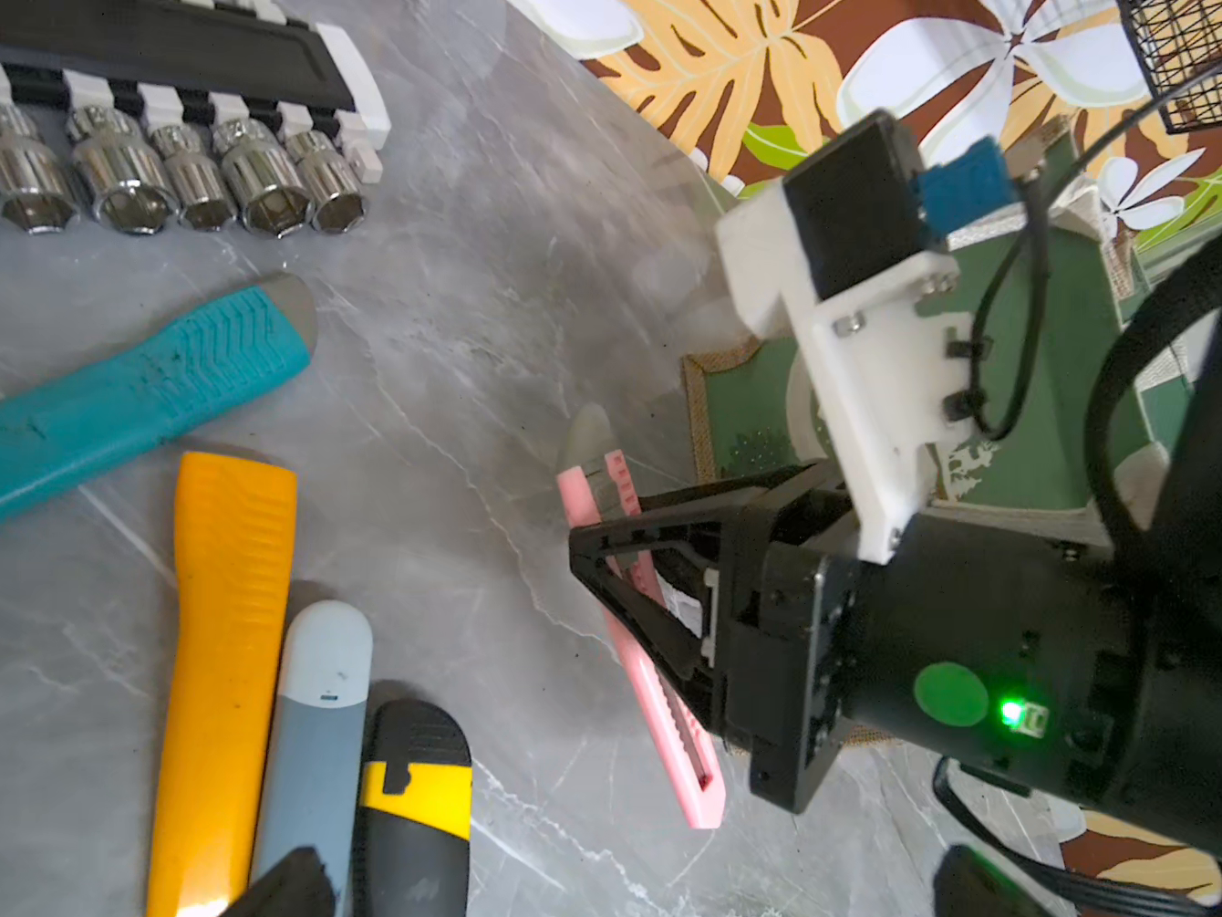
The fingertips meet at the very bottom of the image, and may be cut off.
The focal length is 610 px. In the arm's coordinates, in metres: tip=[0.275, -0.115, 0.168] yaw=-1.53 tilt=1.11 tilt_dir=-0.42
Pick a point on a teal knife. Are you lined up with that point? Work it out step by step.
Teal knife: at (41, 442)
Going straight down, the gripper lands at: (309, 873)
Error right in the picture ≈ -0.101 m
Error up in the picture ≈ 0.104 m
Picture right, in the arm's axes = (cos(yaw), sin(yaw)) = (cos(-1.53), sin(-1.53)) = (0.041, -0.999)
Picture up, in the arm's axes = (-sin(yaw), cos(yaw)) = (0.999, 0.041)
Move = error right × picture right + error up × picture up = -0.101 × (0.041, -0.999) + 0.104 × (0.999, 0.041) = (0.100, 0.105) m
Goal = tip + move = (0.275, -0.115) + (0.100, 0.105) = (0.375, -0.010) m
Distance to move = √(0.100² + 0.105²) = 0.145 m
Lined up (within 0.02 m)? 0.145 ≥ 0.02, so no
